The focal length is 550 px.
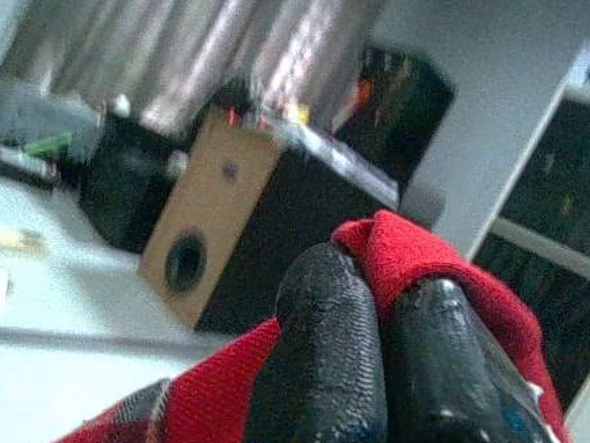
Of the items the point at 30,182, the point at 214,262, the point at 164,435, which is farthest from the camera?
the point at 30,182

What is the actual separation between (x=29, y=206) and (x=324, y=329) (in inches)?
45.94

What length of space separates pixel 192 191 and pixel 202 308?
214 mm

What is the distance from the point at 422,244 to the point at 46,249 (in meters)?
0.962

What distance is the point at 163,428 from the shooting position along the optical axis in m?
0.103

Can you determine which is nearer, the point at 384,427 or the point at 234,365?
the point at 384,427

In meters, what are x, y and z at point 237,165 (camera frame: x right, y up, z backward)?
(-0.094, 0.092, -0.914)

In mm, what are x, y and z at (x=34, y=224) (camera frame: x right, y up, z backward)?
(-476, -5, -1026)

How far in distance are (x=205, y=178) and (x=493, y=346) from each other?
0.916 metres

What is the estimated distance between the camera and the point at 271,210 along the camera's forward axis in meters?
0.883

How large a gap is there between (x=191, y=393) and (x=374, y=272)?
47 mm

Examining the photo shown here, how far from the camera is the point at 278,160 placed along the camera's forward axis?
861mm

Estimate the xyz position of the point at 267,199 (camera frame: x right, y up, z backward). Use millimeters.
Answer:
(-43, 34, -873)

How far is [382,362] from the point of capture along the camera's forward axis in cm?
6.5

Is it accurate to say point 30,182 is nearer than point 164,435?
No

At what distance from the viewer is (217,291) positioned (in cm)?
88.2

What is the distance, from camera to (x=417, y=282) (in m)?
0.076

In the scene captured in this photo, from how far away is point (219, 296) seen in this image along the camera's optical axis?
34.87 inches

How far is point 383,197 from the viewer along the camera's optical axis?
1.014 m

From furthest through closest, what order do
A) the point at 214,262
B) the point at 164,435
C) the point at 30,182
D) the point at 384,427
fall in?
1. the point at 30,182
2. the point at 214,262
3. the point at 164,435
4. the point at 384,427

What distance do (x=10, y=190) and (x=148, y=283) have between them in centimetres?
39.7

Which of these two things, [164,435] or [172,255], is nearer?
[164,435]

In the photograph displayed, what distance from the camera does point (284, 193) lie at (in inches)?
34.89
